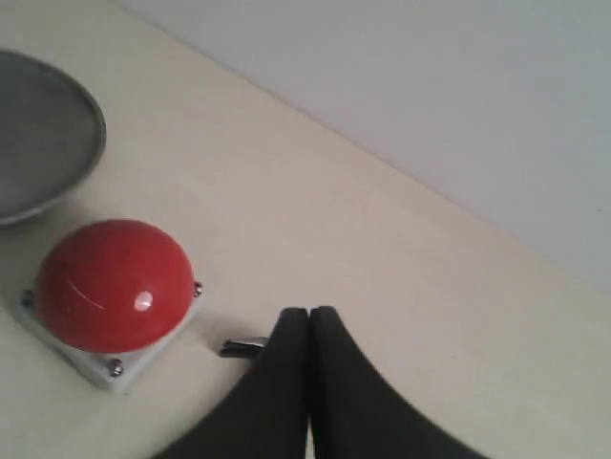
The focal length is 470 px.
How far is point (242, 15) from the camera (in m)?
0.512
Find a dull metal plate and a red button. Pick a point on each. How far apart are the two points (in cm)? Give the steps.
Dull metal plate: at (52, 120), depth ≈ 42.8 cm
Red button: at (113, 291), depth ≈ 27.3 cm
Offset across the image ≈ 17.4 cm
Depth offset = 42.8 - 27.3 = 15.5 cm
Total distance = √(offset across the image² + depth offset²) = √(17.4² + 15.5²) = 23.3 cm
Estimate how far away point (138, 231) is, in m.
0.298
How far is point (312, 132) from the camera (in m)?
0.529
